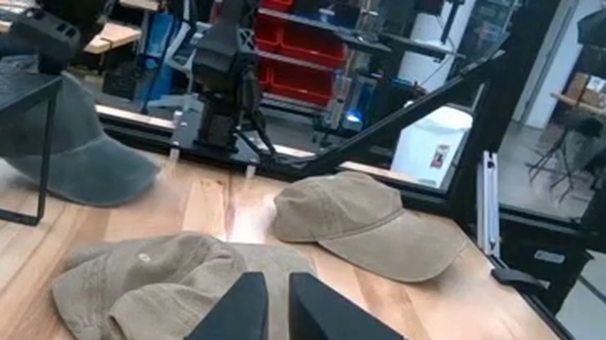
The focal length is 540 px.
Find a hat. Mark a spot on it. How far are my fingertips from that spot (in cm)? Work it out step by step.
Where the fingertips would meet: pixel (281, 301), depth: about 11.0 cm
Hat: pixel (339, 210), depth: about 58.4 cm
Forward = object depth - fingertip depth = 58.4 - 11.0 = 47.4 cm
Right of the fingertips: about 10.7 cm
Down from the fingertips: about -1.5 cm
Total distance = sqrt(forward^2 + right^2 + down^2) = sqrt(47.4^2 + 10.7^2 + (-1.5)^2) = 48.6 cm
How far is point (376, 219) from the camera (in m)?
0.58
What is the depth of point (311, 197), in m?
0.59
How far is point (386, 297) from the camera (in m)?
0.52
